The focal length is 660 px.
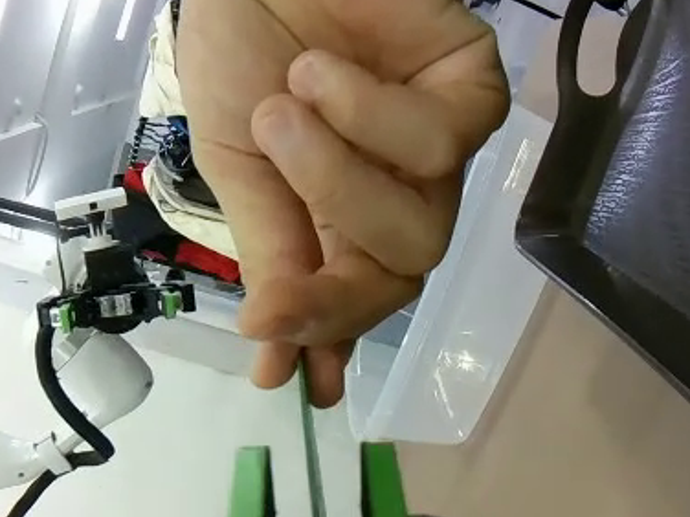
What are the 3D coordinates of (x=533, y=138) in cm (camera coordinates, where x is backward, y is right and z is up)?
(-47.6, 14.0, 9.0)

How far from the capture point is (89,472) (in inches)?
74.46

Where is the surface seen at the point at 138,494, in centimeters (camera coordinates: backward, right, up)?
(-191.1, -64.4, -73.6)

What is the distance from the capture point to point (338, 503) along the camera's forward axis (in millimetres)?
1941

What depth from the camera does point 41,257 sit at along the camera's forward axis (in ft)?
6.79

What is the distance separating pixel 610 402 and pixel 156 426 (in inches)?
65.58

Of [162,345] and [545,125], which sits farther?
[162,345]

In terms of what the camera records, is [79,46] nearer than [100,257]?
No

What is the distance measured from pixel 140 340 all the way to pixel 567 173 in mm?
1625

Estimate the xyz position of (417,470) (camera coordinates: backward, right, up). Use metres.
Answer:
(-0.679, 0.079, -0.225)

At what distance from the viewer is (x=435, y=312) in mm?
505

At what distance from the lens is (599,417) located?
1.311ft

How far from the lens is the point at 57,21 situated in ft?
12.04

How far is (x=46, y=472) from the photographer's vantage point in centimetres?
76.9

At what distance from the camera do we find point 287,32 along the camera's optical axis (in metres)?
0.18

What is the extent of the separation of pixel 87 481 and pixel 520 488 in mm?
1798

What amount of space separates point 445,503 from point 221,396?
4.338 ft

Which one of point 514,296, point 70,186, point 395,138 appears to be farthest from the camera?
point 70,186

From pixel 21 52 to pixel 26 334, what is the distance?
2267 millimetres

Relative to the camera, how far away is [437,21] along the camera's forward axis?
0.16 m

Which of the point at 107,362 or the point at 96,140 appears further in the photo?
the point at 96,140

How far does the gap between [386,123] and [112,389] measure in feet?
2.23

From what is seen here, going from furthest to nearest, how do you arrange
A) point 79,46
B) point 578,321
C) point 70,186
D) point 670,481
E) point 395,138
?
point 70,186
point 79,46
point 578,321
point 670,481
point 395,138
